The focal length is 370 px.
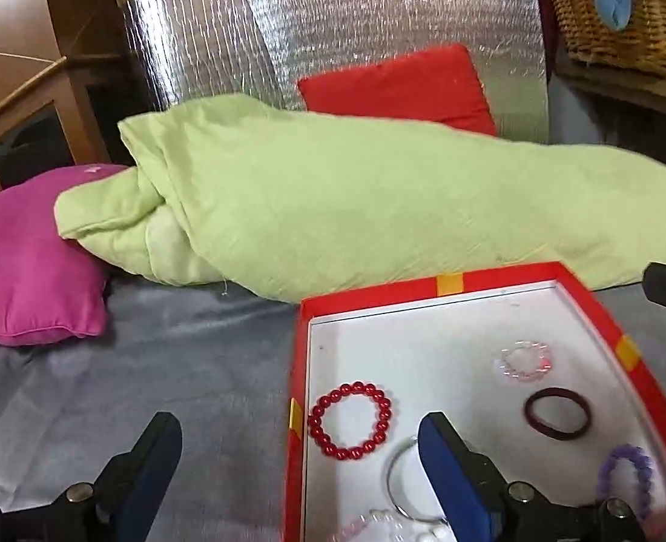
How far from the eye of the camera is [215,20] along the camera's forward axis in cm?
71.5

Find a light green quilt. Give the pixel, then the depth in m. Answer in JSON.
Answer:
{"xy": [388, 205], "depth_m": 0.321}

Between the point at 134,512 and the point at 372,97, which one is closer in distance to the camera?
the point at 134,512

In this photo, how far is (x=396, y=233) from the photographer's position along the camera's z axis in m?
0.327

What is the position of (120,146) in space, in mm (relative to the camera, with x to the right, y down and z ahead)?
(-498, -318, 758)

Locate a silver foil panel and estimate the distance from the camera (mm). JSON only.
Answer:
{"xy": [327, 17], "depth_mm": 728}

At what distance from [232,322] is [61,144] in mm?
651

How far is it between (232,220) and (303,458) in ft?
0.678

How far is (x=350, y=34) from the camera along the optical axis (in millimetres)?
752

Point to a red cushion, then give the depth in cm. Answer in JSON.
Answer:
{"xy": [397, 87], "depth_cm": 75.7}

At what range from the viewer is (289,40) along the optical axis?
2.483ft

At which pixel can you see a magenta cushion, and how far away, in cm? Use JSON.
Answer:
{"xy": [0, 273], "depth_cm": 32.8}

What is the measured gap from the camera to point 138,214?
349 millimetres

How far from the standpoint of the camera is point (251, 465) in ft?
0.767

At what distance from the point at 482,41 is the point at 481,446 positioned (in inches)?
35.42

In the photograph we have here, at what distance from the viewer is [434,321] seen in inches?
12.77

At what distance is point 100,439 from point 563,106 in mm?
1214

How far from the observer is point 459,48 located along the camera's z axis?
745 millimetres

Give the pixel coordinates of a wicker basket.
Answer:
[643, 17]

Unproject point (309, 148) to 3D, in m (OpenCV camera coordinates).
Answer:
(-0.021, -0.116, 0.338)

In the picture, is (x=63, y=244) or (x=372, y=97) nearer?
(x=63, y=244)

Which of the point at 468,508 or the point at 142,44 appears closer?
the point at 468,508

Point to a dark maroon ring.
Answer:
[556, 413]
